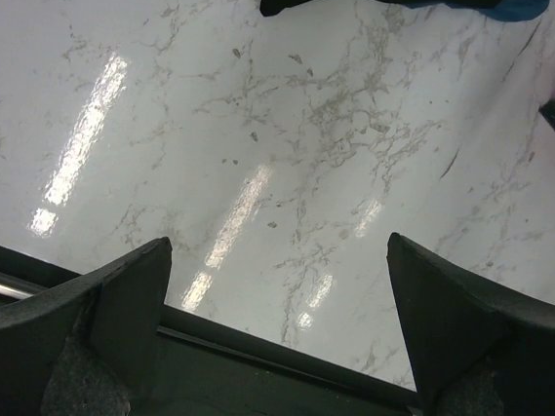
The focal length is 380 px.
From this vantage point, how far off is the surface at x=434, y=144? Round it. Reply in plain English.
The range from the camera to the surface at x=434, y=144 is 47 cm.
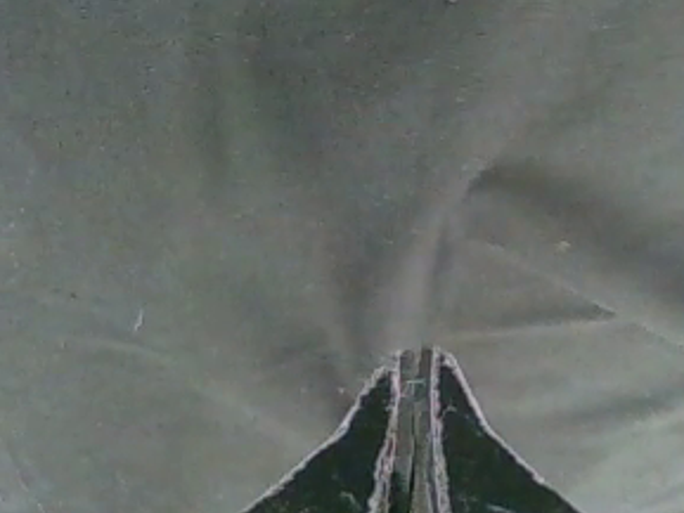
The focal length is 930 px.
From this vantage point, how far off is the surface at x=592, y=107? Round it. Reply in plain English.
The range from the camera to the surface at x=592, y=107 is 17 cm.
